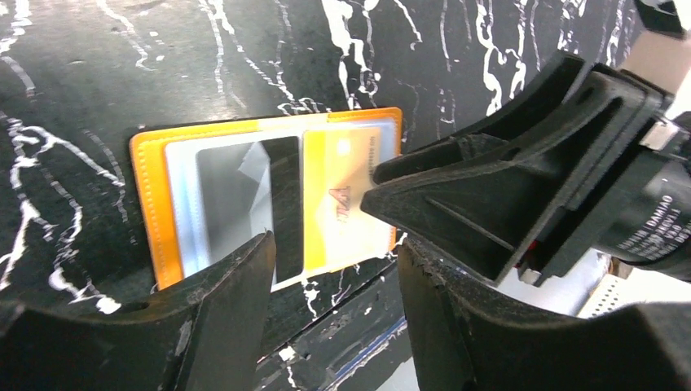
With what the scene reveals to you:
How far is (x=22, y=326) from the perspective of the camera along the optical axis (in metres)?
0.04

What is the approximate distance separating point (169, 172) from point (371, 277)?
6.79 inches

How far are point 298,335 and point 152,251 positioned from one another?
0.413 feet

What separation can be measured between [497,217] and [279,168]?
111mm

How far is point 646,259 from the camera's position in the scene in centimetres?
15.9

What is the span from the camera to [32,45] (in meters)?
0.12

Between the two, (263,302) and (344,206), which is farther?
(344,206)

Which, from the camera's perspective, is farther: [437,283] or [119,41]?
[119,41]

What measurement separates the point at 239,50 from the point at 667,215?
7.83 inches

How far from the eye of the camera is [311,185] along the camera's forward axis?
0.20m

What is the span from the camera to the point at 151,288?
172 mm

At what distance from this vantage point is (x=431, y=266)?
0.345 ft

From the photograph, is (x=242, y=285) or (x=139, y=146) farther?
(x=139, y=146)

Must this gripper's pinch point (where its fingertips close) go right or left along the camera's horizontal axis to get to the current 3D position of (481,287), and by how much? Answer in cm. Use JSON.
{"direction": "right", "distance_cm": 3.8}

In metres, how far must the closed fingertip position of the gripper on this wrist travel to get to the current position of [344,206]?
0.07

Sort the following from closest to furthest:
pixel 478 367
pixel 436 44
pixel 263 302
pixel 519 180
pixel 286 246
pixel 478 367 < pixel 263 302 < pixel 519 180 < pixel 286 246 < pixel 436 44

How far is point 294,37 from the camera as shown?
7.00 inches

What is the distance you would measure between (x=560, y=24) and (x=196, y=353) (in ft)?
1.35

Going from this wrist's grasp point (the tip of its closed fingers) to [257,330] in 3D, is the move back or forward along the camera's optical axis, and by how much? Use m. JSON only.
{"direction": "back", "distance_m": 0.027}

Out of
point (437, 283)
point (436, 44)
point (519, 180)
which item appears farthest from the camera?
point (436, 44)

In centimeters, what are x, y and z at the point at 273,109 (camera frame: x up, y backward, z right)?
(4.6, -18.3, -3.4)

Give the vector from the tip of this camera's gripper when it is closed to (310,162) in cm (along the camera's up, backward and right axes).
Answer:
(3.8, -4.6, -1.3)

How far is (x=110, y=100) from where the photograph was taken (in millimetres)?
139

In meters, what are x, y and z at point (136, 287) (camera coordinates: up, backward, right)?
(-0.043, -0.167, -0.097)

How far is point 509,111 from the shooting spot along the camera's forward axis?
0.18 m

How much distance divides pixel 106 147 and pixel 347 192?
12.7cm

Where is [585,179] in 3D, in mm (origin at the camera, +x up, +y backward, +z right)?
(8, -139, 98)
